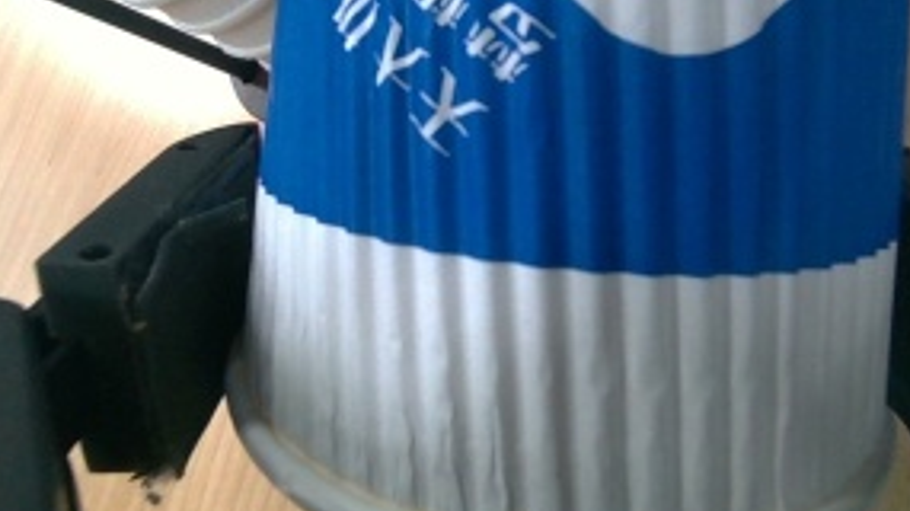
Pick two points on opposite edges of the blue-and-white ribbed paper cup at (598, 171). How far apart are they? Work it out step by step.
True span ≈ 5.7 cm
Edge pixels: (266, 157), (898, 185)
Span in the image = √((898 − 266)² + (185 − 157)²) = 633 px
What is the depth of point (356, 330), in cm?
5.8
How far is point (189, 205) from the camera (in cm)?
7.6
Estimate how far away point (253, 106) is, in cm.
20.7
